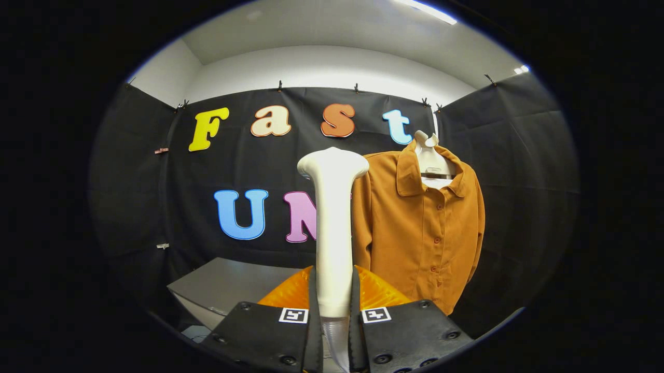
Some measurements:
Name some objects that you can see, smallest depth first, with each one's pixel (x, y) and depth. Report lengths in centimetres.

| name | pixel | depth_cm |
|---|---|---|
| brown button-up shirt | [424, 241] | 37.9 |
| white clothes hanger | [437, 171] | 39.8 |
| blue letter U | [226, 199] | 78.9 |
| black curtain | [238, 160] | 81.4 |
| beige letter A | [272, 119] | 86.7 |
| pink letter N | [302, 210] | 88.4 |
| brown letter S | [337, 123] | 94.9 |

